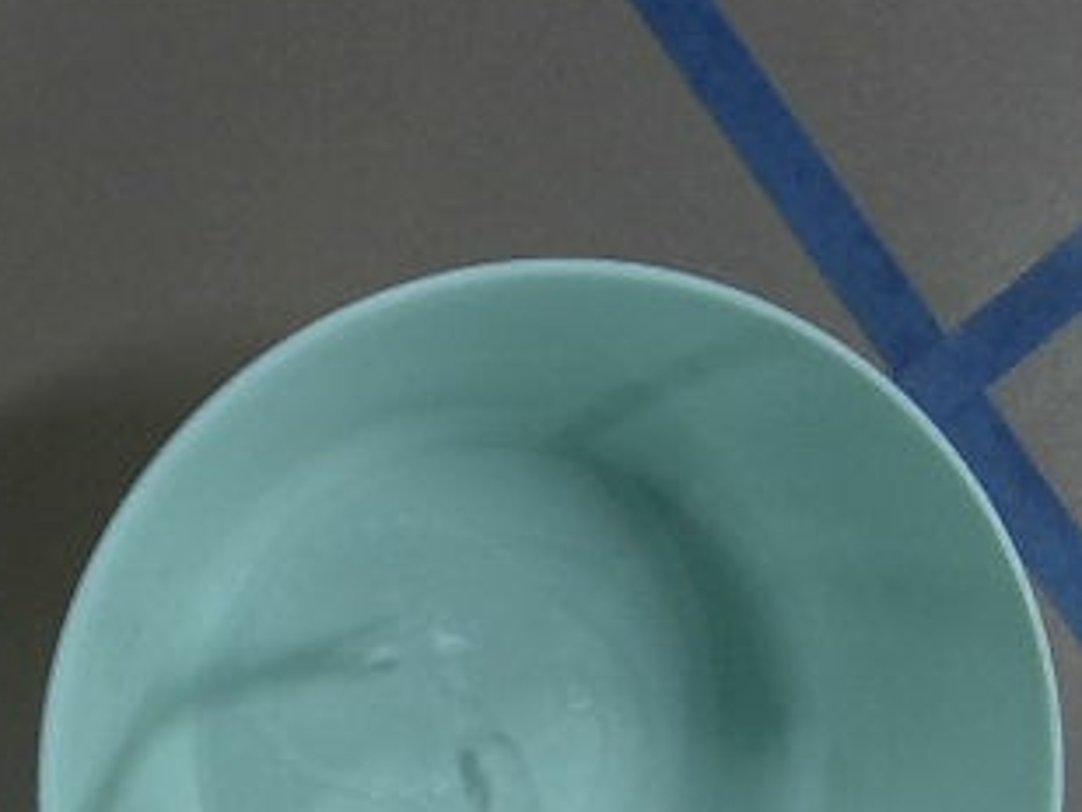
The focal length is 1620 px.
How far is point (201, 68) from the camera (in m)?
0.218
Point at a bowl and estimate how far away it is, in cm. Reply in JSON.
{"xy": [583, 561], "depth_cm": 22.1}
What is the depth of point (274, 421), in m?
0.188
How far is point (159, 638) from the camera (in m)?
0.202
